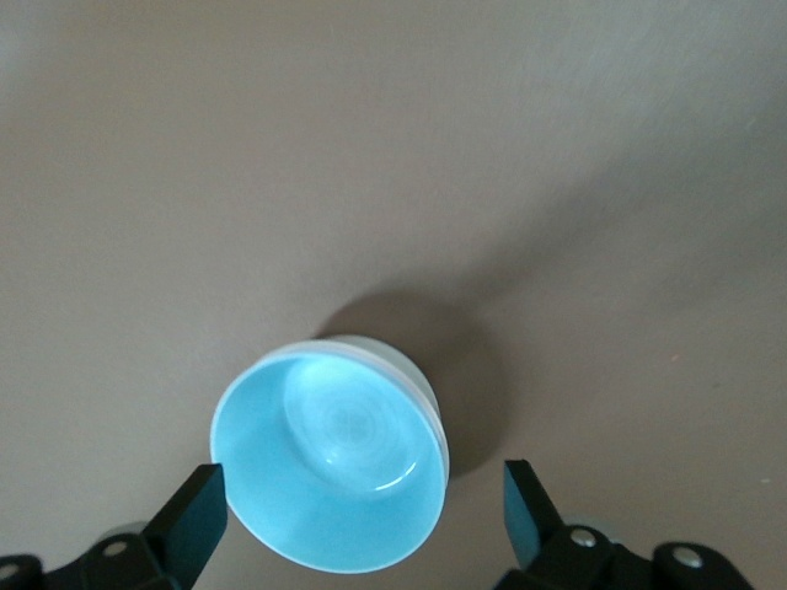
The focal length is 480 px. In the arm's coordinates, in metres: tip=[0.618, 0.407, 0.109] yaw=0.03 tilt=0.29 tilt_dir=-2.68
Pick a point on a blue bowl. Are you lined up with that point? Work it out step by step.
Blue bowl: pixel (328, 445)
Where the gripper would land: (410, 388)
Error right in the image ≈ -0.051 m
Error up in the image ≈ -0.047 m
Image right, in the arm's axes = (cos(yaw), sin(yaw)) = (cos(0.03), sin(0.03)) = (1.000, 0.030)
Image up, in the arm's axes = (-sin(yaw), cos(yaw)) = (-0.030, 1.000)
Move = error right × image right + error up × image up = -0.051 × (1.000, 0.030) + (-0.047) × (-0.030, 1.000) = (-0.050, -0.049) m
Goal = tip + move = (0.618, 0.407) + (-0.050, -0.049) = (0.568, 0.358) m
Distance to move = √((-0.050)² + (-0.049)²) = 0.070 m
Lined up (within 0.02 m)? 0.070 ≥ 0.02, so no
